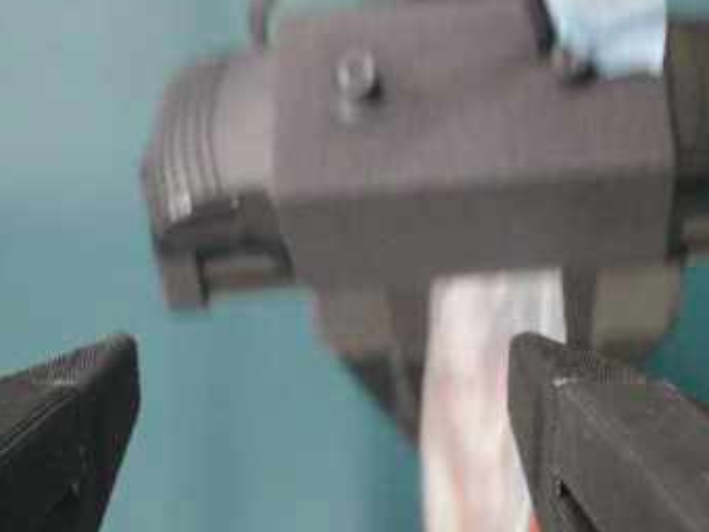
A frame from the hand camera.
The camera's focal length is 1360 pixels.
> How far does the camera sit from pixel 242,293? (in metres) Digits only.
0.311
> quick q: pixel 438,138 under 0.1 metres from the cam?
No
